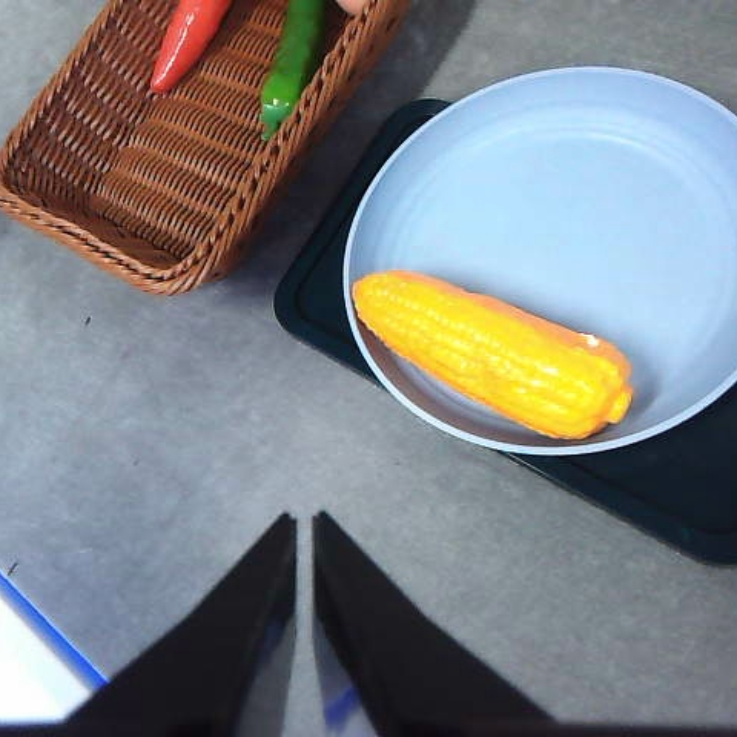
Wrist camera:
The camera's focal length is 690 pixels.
After rotating the image 180 degrees, does the yellow-orange corn appear to the left of the green pepper at column 292, row 63?
Yes.
If a spotlight sweeping sideways lit the yellow-orange corn first and then the green pepper at column 292, row 63, which way was it moving, right or left?
Left.
Which way should the flat black tray at column 719, row 492 slide to get closer to the centre of the photo, right or left?
Left.
